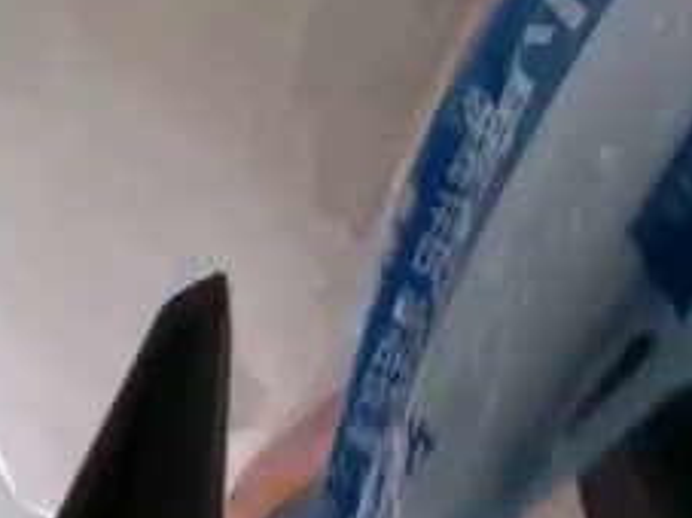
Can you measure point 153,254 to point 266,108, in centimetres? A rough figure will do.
6
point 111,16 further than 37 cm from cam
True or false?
False.
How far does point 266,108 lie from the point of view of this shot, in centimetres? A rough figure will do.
28
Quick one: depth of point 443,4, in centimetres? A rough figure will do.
28
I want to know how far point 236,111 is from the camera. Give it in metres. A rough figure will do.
0.27
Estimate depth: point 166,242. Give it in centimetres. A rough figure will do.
24
